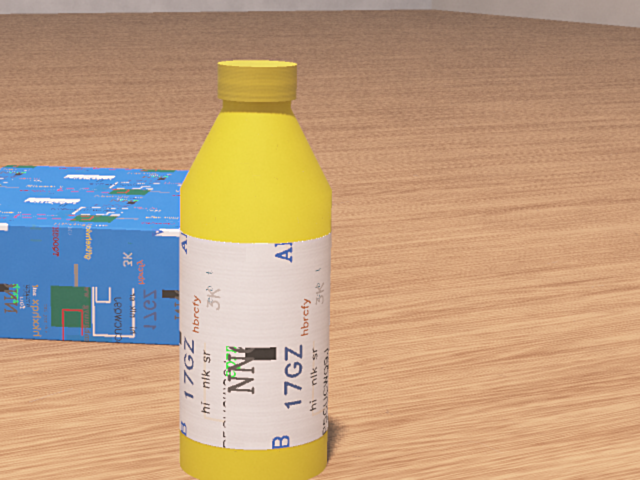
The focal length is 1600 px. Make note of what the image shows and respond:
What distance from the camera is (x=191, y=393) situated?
23.96 inches

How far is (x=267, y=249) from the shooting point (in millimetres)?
587

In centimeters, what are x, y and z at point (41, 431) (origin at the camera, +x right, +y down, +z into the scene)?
(-11.6, 8.0, 66.6)

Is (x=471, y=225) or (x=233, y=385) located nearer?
(x=233, y=385)

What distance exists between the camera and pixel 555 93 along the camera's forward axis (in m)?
2.144

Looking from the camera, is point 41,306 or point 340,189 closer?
point 41,306

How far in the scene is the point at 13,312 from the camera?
31.96 inches

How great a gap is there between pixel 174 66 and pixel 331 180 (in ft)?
3.773

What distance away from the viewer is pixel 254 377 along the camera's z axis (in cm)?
59.6

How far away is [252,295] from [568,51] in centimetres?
242.2

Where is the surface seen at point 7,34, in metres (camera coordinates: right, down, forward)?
(-0.612, -0.402, 3.125)

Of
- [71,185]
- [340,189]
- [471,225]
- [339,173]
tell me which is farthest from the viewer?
[339,173]

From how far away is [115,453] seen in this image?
0.640 m

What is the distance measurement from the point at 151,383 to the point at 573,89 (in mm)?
1550

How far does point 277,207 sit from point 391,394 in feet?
0.567

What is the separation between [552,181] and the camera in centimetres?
137.2

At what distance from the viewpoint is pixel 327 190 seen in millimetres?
604
